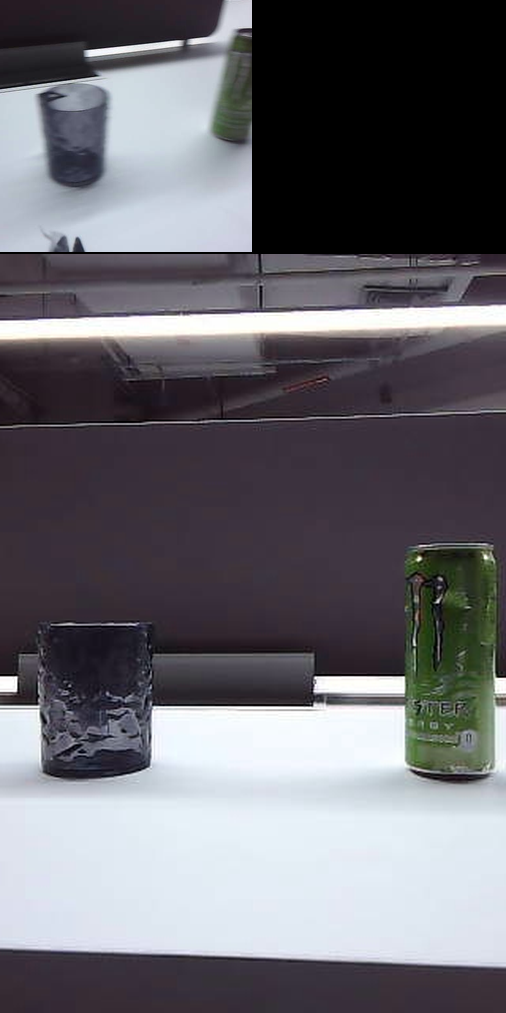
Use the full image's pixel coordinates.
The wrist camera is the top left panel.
The forward offset of the cup seen at [74, 133] from the gripper's fingertips along the tool axis is 20.2 centimeters.
